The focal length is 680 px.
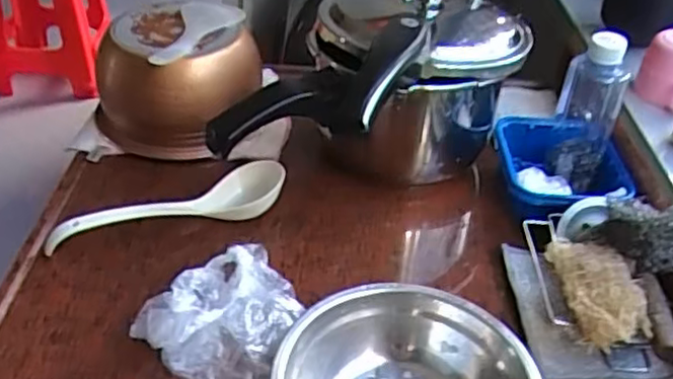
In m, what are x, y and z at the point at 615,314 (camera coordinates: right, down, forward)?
(0.212, 0.095, 0.521)

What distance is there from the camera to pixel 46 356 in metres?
0.551

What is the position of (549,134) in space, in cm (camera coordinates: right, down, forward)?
(23.0, -6.0, 73.9)

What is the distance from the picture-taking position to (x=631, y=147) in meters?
0.690

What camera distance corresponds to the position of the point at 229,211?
66.8 centimetres

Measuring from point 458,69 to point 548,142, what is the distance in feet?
0.576

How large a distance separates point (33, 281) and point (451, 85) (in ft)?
1.382

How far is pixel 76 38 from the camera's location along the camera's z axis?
2.519 m

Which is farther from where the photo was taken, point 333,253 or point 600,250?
point 333,253

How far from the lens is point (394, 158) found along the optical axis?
773 mm

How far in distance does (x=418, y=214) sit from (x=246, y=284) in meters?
0.273

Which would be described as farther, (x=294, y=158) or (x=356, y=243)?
(x=294, y=158)

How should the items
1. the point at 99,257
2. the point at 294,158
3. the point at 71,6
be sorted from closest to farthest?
the point at 99,257 < the point at 294,158 < the point at 71,6

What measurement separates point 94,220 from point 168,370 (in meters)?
0.180

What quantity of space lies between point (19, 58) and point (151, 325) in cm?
234.5

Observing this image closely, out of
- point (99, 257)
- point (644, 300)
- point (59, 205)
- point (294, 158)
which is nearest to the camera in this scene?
point (644, 300)

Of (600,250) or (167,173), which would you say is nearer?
(600,250)

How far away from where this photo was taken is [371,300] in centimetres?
55.1

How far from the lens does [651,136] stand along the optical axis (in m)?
0.693

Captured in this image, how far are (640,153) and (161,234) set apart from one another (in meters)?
0.482

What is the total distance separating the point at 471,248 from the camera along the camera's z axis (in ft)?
2.233

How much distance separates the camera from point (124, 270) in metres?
0.624

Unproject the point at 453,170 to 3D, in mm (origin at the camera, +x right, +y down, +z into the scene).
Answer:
(126, -20, 735)
